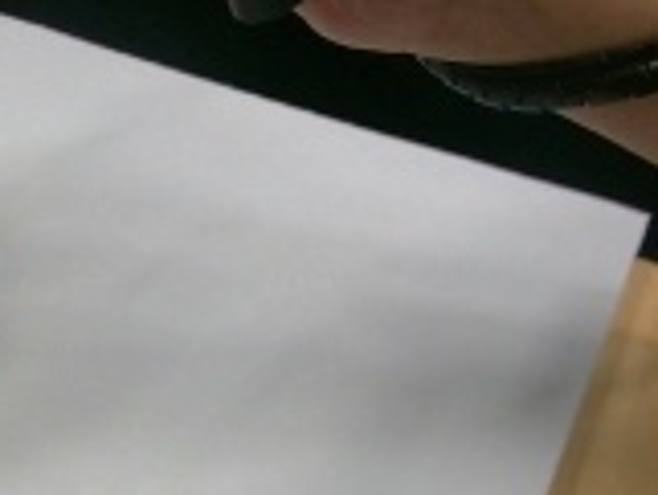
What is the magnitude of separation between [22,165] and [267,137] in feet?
0.506

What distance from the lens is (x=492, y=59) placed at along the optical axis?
268 mm

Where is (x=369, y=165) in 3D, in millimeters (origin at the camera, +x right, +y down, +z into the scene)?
(21, -48, 536)

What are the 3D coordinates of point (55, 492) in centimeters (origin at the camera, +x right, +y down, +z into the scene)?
(-8.8, 7.9, 27.3)

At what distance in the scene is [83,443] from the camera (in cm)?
29.5

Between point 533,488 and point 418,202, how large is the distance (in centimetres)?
21.2

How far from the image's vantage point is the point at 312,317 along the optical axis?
39.0cm

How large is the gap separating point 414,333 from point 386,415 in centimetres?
5.9

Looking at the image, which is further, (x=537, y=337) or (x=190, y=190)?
(x=190, y=190)

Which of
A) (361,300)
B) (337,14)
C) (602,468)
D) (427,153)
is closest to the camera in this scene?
(337,14)

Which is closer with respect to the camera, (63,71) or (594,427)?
(594,427)

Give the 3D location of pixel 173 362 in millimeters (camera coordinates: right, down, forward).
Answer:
(-62, 45, 343)

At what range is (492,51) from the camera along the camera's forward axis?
0.265 metres

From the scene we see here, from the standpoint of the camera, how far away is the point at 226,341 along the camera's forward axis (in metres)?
0.362

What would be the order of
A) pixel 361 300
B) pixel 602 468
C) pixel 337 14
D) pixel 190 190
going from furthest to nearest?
pixel 190 190 > pixel 361 300 > pixel 602 468 > pixel 337 14

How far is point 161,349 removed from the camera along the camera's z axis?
0.348 metres

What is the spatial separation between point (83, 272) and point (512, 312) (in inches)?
7.72

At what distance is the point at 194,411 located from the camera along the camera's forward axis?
1.055ft

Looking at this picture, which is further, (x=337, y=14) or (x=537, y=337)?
(x=537, y=337)

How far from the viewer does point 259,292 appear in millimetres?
399

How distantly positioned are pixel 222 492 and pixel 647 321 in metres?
0.269

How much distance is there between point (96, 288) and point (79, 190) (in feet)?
0.297

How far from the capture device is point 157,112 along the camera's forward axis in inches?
21.71
